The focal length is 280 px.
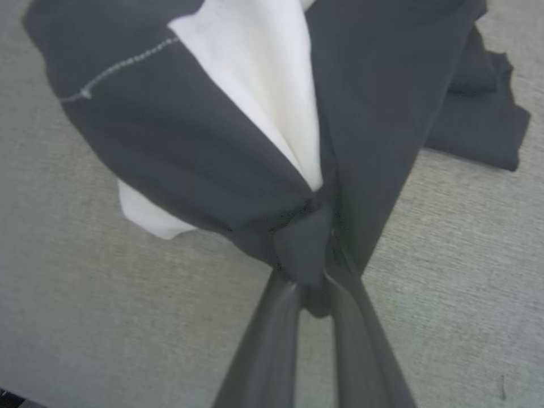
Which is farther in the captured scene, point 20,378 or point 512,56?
point 20,378

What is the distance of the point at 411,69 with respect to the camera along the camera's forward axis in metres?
0.128

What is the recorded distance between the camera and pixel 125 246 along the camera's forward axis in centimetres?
15.3

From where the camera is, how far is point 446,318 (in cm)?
12.6

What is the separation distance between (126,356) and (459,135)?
202 millimetres

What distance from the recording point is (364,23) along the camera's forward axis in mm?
133

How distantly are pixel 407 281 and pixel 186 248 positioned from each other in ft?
0.369

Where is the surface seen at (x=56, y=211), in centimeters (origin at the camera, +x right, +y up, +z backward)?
(-11.5, -0.4, -15.9)

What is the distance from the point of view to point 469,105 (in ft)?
0.421

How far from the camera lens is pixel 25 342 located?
156mm

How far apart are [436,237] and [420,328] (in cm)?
4.5

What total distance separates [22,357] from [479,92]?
0.275m

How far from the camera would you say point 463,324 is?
4.90 inches

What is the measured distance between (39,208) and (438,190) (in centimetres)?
20.9

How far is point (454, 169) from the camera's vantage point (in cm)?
12.9

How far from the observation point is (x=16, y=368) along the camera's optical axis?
0.510 ft

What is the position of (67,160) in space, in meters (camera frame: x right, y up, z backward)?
(-0.111, 0.024, -0.161)

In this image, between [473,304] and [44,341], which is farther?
[44,341]

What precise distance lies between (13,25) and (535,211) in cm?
29.9

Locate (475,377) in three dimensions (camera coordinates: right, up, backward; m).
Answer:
(0.099, -0.085, -0.123)

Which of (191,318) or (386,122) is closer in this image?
(386,122)
